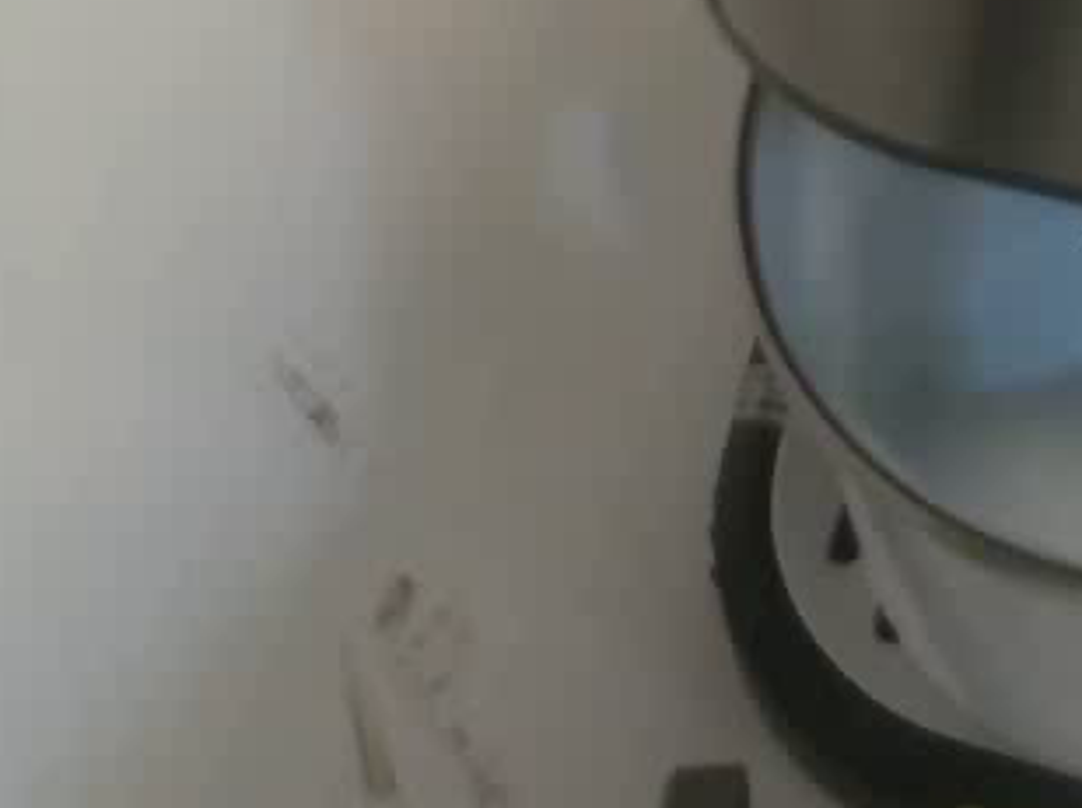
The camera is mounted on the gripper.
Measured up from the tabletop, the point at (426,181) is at 0 cm.
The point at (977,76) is 16 cm above the tabletop.
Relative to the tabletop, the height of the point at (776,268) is 10 cm.
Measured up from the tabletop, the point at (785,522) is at 2 cm.
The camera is 27 cm above the tabletop.
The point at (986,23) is 17 cm above the tabletop.
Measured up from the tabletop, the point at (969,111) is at 16 cm.
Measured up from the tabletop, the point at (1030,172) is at 16 cm.
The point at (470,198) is 0 cm above the tabletop.
